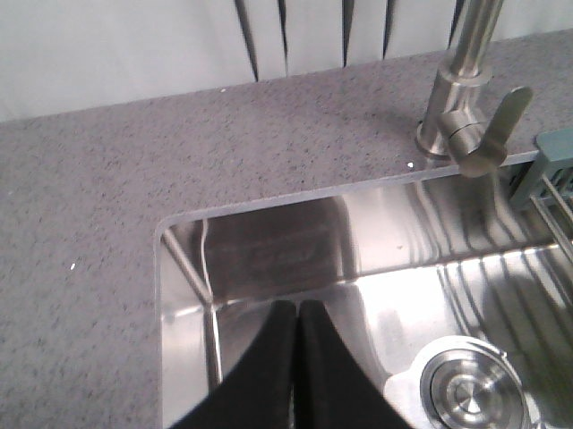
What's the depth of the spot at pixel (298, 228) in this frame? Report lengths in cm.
Relative to the camera, the spot at pixel (298, 228) sits at a depth of 45 cm.
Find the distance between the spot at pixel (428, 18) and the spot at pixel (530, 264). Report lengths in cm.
A string stretched from the spot at pixel (428, 18) to the spot at pixel (530, 264) would measure 34 cm.
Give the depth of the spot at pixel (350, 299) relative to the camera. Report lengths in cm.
The distance between the lens and the spot at pixel (350, 299) is 56 cm.
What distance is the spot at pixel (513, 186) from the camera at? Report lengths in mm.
The spot at pixel (513, 186) appears at a camera distance of 465 mm.
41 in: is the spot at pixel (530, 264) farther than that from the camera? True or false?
false
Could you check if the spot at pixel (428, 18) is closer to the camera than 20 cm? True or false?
false
